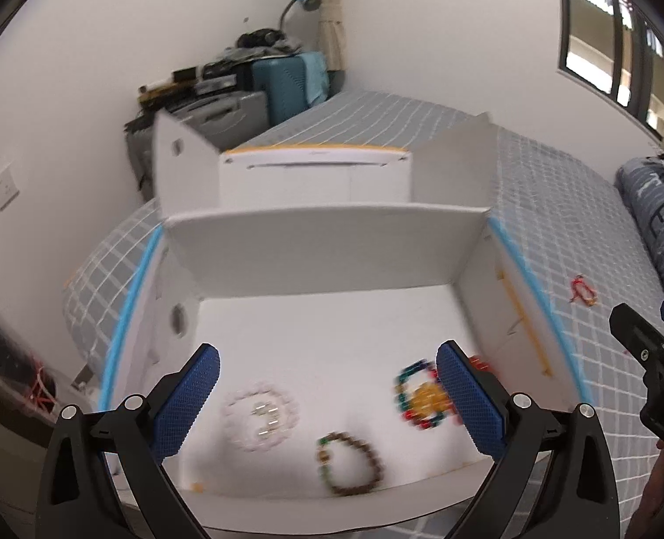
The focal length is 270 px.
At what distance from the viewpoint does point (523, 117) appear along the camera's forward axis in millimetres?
805

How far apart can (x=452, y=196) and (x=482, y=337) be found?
18.7 cm

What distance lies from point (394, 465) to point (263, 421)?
0.125m

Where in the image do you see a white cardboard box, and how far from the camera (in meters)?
[329, 257], 0.276 meters

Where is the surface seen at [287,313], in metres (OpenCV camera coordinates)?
(-0.050, 0.049, 0.295)

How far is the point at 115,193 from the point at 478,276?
97.3 cm

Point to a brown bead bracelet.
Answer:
(372, 461)

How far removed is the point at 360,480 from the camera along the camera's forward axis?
180 mm

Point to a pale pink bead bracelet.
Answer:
(235, 417)

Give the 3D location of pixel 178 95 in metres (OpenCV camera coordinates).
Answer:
(-0.471, -0.544, 0.607)

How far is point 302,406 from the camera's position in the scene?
0.744ft

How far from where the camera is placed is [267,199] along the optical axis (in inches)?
17.18

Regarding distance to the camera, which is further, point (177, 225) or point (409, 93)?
point (409, 93)

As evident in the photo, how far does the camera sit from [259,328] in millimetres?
281

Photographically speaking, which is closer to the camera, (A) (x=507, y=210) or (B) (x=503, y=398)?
(B) (x=503, y=398)

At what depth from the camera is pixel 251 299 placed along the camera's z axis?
0.305m

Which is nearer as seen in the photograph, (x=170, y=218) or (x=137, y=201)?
(x=170, y=218)

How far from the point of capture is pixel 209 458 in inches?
7.17

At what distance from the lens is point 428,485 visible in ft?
0.565

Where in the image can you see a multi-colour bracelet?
(421,398)

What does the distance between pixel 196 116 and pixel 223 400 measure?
71.2cm
